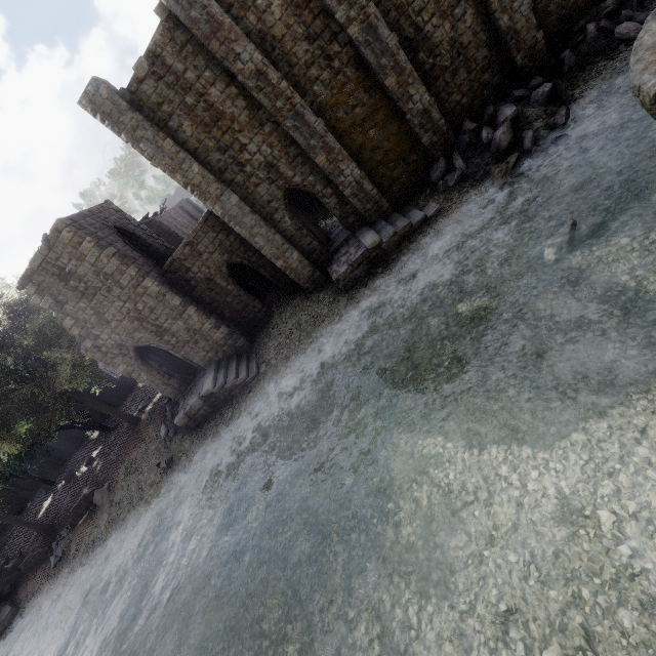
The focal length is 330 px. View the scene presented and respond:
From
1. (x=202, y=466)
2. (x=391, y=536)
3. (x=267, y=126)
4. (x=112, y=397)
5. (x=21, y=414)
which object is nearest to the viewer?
(x=391, y=536)

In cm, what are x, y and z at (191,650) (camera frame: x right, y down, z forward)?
(-468, 1102, 1121)

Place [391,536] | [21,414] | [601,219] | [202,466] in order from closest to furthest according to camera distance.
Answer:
[391,536]
[601,219]
[202,466]
[21,414]

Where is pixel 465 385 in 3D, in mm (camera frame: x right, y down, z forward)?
(4200, 1764, 9992)

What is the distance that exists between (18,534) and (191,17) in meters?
41.8

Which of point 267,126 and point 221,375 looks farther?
point 221,375

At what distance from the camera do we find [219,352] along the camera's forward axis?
767 inches

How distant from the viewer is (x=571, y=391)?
793cm

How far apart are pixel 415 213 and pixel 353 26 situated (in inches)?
306

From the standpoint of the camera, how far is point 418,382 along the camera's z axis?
36.8 ft

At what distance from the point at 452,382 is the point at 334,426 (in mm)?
4869

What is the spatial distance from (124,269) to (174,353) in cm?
526

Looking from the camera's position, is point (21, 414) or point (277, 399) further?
point (21, 414)

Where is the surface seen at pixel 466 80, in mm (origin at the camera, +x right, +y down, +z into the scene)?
(6358, -11332, 15016)

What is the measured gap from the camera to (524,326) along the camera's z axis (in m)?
9.83

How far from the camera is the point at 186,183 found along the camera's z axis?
48.8 feet

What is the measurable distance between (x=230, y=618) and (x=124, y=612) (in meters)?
7.92

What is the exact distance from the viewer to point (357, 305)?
1586 cm

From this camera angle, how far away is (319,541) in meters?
10.3

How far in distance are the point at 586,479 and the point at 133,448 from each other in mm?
24548

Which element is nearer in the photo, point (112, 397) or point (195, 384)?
point (195, 384)

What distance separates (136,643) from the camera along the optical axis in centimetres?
1326

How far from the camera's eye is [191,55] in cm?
1298
